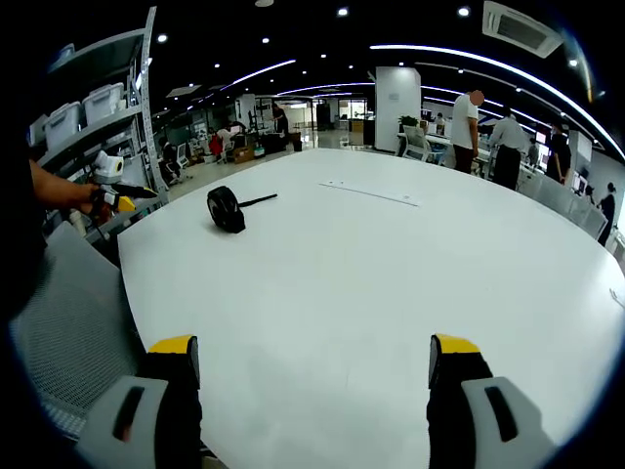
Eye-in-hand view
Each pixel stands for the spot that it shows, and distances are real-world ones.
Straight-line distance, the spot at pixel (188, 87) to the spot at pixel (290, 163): 225 in.
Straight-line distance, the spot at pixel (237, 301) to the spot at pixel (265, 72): 254 in.
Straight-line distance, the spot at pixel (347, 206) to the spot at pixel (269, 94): 281 in.
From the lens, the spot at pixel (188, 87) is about 142 in away.
